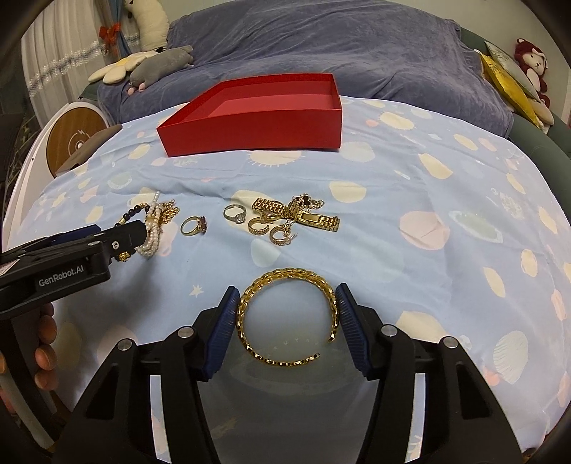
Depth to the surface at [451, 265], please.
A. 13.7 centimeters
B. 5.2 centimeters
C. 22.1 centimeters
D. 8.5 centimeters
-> A. 13.7 centimeters
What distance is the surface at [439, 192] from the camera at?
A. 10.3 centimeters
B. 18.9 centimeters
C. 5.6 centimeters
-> B. 18.9 centimeters
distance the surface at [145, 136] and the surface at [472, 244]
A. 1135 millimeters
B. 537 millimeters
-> B. 537 millimeters
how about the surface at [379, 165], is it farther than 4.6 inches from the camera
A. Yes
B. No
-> A. Yes
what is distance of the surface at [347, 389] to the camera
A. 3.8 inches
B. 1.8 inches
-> A. 3.8 inches
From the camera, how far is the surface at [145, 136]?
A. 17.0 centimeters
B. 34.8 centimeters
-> B. 34.8 centimeters
